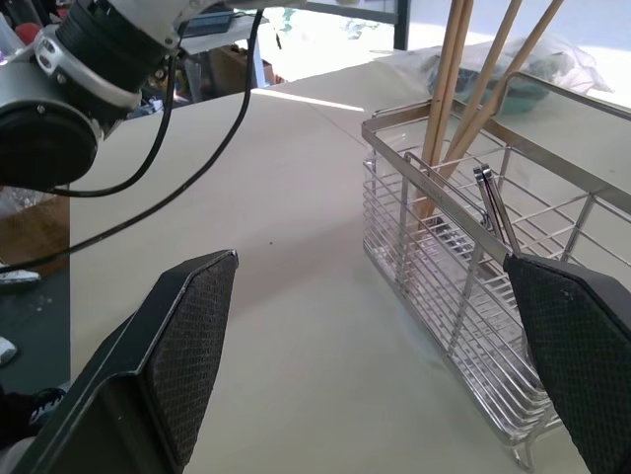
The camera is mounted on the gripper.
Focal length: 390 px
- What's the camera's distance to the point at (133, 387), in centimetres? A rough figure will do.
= 6
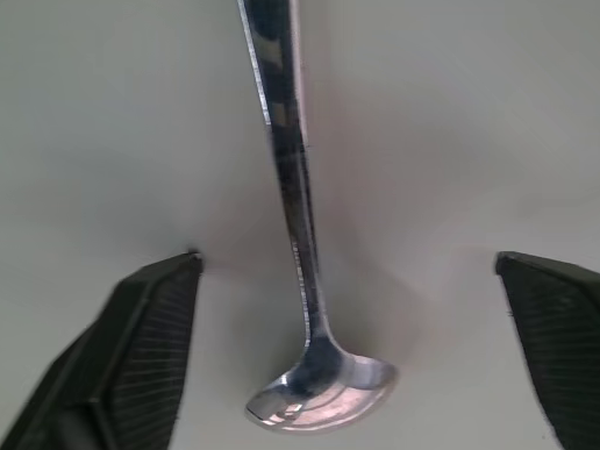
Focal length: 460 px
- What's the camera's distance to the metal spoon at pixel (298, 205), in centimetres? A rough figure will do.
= 9
